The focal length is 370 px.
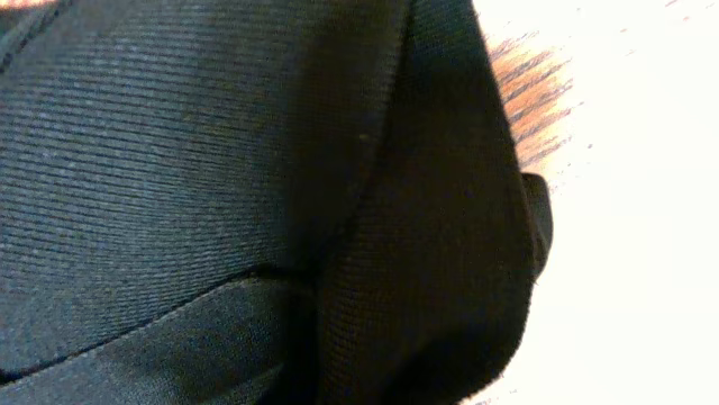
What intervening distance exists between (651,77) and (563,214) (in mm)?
33

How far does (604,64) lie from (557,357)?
0.075 m

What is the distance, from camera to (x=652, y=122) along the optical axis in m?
0.076

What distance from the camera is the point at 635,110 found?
76 mm

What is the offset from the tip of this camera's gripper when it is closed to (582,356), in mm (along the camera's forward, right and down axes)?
(2, 61, 7)

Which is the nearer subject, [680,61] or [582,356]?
[680,61]

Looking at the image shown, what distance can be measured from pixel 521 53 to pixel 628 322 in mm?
72

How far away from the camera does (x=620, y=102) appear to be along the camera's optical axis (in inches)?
3.00

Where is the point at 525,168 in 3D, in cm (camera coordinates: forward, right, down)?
(8.4, 3.8, -0.8)

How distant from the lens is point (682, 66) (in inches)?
2.83

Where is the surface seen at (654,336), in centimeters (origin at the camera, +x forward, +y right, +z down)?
(9.1, 7.4, 3.4)

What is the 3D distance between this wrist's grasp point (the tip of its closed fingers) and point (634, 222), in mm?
71

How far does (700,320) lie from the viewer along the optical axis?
0.087m

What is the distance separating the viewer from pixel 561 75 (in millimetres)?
77

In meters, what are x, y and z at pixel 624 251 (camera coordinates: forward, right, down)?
(0.086, 0.063, 0.011)

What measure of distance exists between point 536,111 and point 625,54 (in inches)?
0.76

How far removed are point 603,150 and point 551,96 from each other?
0.055 feet

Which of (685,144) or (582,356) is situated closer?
(685,144)

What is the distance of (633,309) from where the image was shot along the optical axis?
90 millimetres

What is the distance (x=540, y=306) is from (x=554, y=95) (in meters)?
0.053

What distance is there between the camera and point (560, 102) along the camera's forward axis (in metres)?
0.079

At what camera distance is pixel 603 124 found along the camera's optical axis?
78mm
